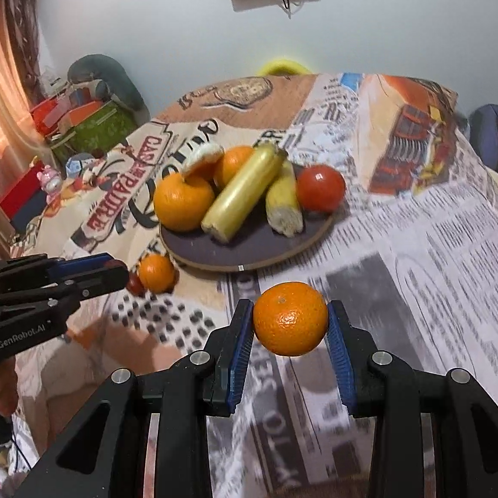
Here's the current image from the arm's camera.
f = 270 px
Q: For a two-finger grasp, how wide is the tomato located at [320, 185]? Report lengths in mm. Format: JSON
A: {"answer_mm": 47}
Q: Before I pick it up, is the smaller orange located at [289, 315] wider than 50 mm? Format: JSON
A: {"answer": false}
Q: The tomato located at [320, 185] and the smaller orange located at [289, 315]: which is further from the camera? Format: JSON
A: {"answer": "tomato"}
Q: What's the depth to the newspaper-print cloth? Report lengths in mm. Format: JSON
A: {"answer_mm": 221}
